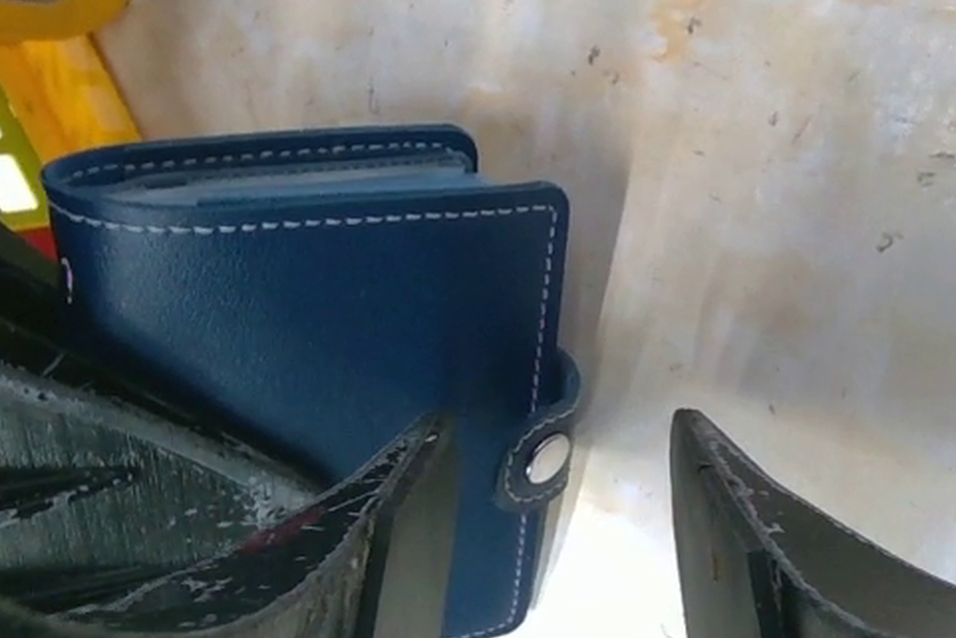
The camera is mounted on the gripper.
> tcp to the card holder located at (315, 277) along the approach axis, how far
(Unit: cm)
Counting only the direction the gripper points, the card holder located at (315, 277) is ahead of the jaw tips by 0.8 cm.
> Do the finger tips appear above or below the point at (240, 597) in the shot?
The finger tips appear above the point at (240, 597) in the shot.
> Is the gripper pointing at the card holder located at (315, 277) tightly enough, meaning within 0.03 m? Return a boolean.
false
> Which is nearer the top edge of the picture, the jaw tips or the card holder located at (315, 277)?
The card holder located at (315, 277) is closer to the top edge than the jaw tips.
